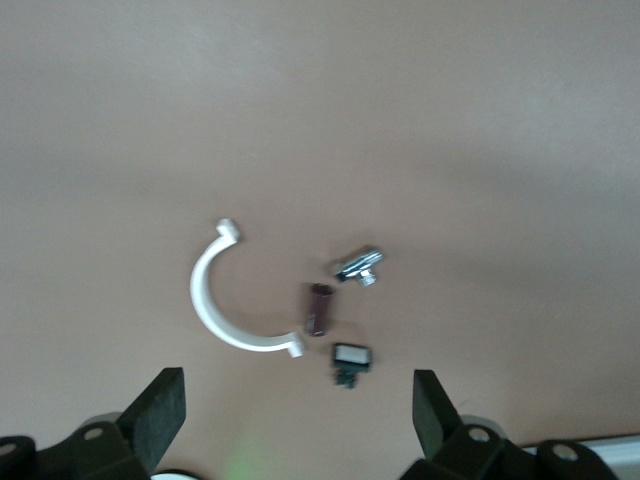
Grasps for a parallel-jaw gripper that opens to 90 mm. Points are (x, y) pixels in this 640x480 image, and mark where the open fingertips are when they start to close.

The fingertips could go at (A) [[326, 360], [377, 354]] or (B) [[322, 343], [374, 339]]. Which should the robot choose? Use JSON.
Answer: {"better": "A", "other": "slips"}

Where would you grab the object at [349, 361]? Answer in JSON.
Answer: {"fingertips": [[330, 364], [375, 361]]}

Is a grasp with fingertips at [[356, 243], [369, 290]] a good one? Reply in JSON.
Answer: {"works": true}

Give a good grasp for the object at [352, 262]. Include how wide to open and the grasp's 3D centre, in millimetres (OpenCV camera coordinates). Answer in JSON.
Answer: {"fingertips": [[350, 249], [371, 289]], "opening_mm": 59, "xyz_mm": [46, 31, 477]}

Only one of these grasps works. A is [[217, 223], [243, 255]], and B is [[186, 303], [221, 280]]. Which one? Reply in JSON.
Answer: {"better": "B", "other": "off_balance"}

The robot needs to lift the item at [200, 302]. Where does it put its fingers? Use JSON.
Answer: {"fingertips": [[190, 307], [228, 306]]}

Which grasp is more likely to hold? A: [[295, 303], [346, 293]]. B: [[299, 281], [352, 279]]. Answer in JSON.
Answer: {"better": "A", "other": "slips"}

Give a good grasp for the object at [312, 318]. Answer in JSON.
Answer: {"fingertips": [[301, 303], [336, 310]]}

